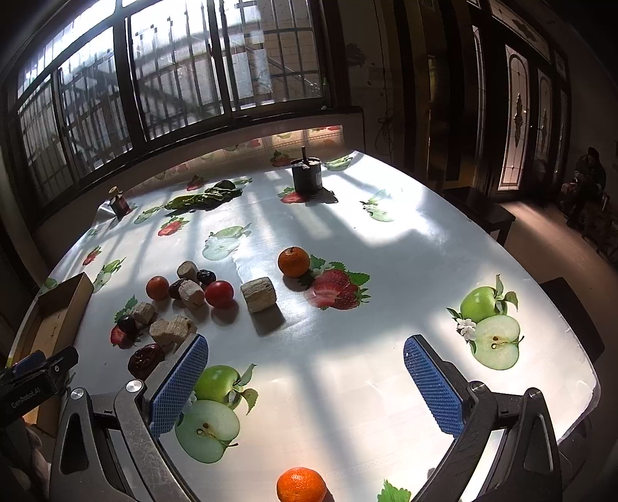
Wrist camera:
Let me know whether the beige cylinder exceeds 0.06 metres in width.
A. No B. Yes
A.
